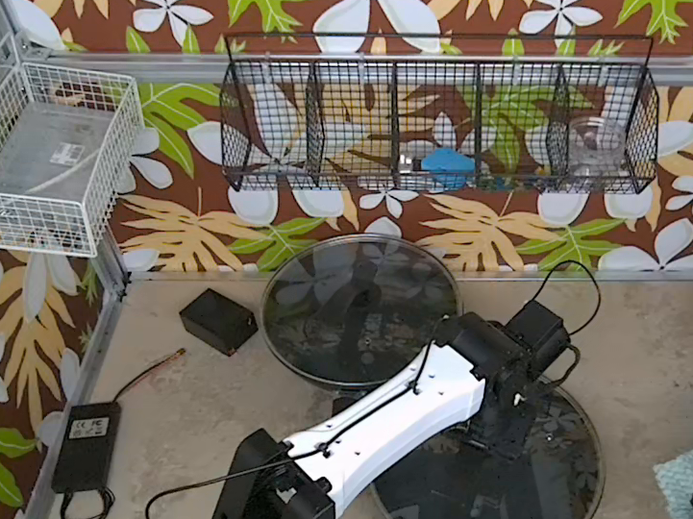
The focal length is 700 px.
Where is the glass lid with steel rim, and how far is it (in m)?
(476, 505), 0.942 m
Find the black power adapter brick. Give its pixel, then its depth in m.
(86, 455), 0.989 m
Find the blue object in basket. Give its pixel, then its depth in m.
(451, 167), 0.959 m
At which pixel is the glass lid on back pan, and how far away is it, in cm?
(342, 309), 95.4 cm
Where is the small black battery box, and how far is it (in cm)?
(224, 325), 110.9 cm
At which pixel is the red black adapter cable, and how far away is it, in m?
(110, 509), 0.955 m
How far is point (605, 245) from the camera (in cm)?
122.4
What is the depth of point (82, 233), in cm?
80.5
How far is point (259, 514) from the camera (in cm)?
56.4
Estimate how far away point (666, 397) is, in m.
1.084
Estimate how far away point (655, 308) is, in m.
1.190
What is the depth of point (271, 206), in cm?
116.4
